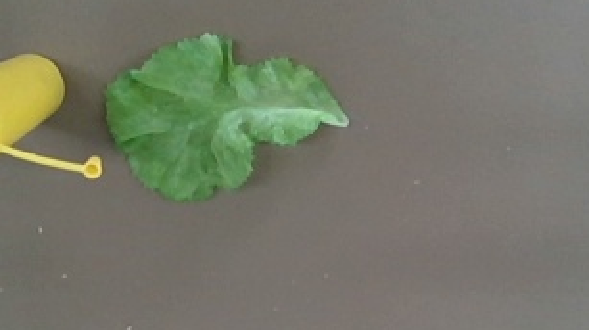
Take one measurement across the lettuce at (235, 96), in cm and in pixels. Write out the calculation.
Actual size ≈ 13.9 cm
Edges: (128, 159), (294, 63)
Size in the image = √((294 − 128)² + (159 − 63)²) = 192 px
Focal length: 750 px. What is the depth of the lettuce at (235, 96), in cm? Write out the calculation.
Distance from the camera = focal length × actual size ÷ size in the image = 750 × 13.9 ÷ 192 = 54.3 cm
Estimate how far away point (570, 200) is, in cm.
55.8
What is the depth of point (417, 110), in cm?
53.7
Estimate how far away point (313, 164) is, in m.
0.553
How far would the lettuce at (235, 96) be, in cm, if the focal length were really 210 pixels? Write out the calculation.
Distance from the camera = focal length × actual size ÷ size in the image = 210 × 13.9 ÷ 192 = 15.2 cm
